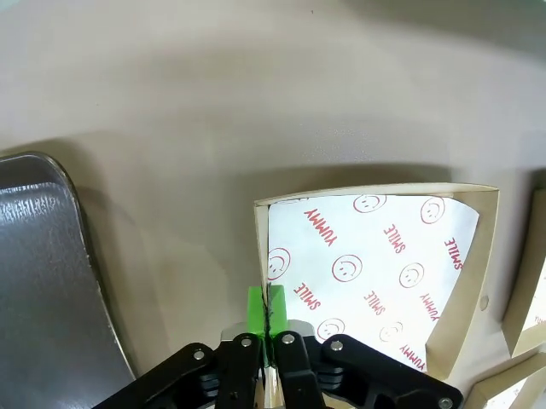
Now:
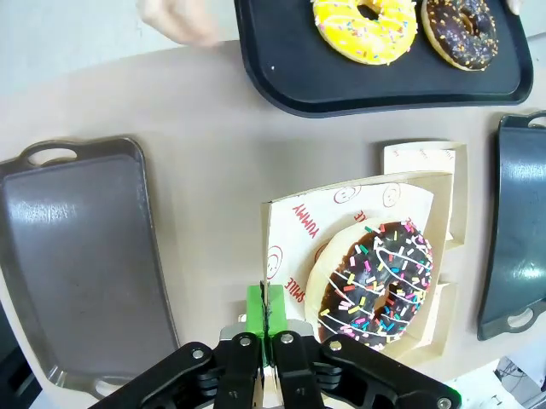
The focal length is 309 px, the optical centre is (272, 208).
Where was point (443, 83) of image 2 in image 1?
out of view
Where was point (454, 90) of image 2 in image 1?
out of view
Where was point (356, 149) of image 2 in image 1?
[504, 184]
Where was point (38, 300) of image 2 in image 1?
out of view
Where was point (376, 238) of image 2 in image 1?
moved
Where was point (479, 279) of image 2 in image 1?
out of view
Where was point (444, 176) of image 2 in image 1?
moved
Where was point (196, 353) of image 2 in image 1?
on the gripper
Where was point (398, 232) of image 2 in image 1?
moved
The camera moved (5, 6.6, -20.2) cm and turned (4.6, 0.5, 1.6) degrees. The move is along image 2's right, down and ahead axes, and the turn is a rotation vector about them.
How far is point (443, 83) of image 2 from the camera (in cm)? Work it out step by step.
Match in image 1: out of view, so can't triangulate
Estimated depth ≈ 35.7 cm
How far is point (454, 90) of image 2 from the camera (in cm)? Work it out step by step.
Match in image 1: out of view, so can't triangulate
Estimated depth ≈ 36.1 cm
